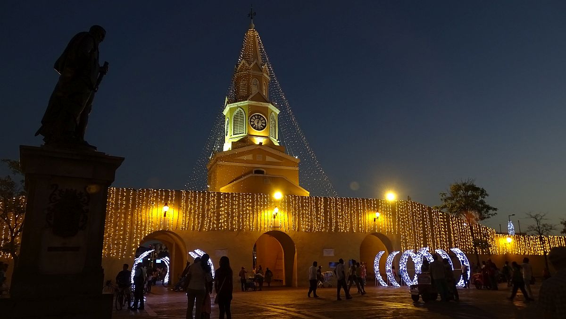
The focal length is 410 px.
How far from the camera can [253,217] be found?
22.5 m

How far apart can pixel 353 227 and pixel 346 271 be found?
13.1 ft

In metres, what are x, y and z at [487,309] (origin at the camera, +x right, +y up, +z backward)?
(5.57, -4.08, -11.10)

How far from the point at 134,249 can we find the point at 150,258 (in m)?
36.8

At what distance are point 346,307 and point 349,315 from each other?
6.72ft

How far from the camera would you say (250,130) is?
115 feet

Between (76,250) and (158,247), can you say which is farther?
(158,247)

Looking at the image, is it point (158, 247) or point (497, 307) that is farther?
point (158, 247)

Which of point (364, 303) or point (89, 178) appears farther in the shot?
point (364, 303)

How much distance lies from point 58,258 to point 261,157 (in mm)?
27422

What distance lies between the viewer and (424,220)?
1048 inches

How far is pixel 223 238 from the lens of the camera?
21.7m

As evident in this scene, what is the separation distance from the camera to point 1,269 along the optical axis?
1141 centimetres

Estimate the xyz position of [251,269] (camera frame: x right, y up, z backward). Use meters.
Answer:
(-1.72, -5.92, -22.00)

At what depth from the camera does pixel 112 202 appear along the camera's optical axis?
1978 centimetres

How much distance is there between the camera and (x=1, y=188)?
1783 cm

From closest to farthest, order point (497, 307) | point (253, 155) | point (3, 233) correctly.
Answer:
point (497, 307)
point (3, 233)
point (253, 155)

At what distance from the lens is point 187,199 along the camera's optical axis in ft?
70.2

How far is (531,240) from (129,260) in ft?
109

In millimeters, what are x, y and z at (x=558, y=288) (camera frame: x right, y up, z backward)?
(2127, -997, -3152)

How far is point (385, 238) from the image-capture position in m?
25.5

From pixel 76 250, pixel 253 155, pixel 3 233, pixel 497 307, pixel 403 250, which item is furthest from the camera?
pixel 253 155

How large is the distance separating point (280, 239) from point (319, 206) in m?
3.23
